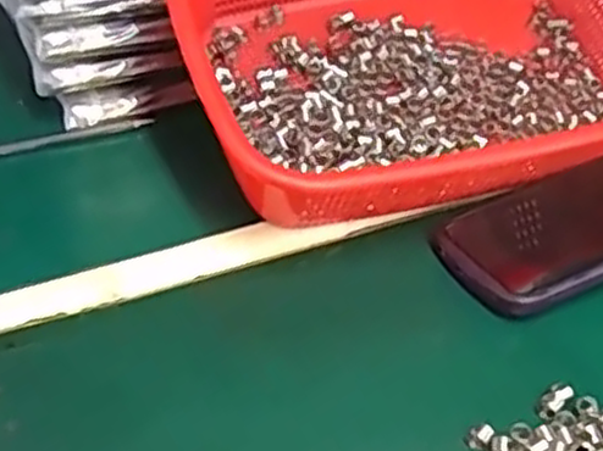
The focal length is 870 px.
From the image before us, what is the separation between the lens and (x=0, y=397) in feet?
1.334

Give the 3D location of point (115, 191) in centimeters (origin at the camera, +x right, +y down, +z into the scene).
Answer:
(-14.0, -2.5, 65.2)

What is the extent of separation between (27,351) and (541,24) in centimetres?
40.5

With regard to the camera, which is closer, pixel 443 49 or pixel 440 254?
pixel 440 254

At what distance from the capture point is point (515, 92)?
22.31 inches

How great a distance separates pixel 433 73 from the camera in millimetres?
563

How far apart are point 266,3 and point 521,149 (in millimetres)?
215

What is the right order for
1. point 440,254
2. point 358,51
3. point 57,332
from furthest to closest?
point 358,51 > point 440,254 > point 57,332

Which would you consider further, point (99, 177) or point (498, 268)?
point (99, 177)

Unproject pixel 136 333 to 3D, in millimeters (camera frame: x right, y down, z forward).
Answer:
(-86, 56, 448)

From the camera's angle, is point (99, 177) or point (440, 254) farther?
point (99, 177)

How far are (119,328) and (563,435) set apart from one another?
0.225 meters

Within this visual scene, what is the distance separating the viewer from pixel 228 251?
491mm

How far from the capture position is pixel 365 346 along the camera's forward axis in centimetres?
45.3

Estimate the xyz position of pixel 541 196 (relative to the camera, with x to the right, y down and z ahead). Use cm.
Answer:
(14.1, -1.6, 52.2)

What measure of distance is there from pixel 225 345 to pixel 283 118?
0.152 m

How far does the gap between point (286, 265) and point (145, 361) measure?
0.099 m

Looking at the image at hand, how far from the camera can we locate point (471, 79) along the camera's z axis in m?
0.565

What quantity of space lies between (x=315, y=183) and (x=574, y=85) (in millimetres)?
229

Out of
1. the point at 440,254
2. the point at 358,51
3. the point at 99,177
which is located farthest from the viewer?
the point at 99,177

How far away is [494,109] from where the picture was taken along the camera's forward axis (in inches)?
21.87

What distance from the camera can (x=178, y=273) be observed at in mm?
477

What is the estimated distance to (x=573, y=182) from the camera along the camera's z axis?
535 mm
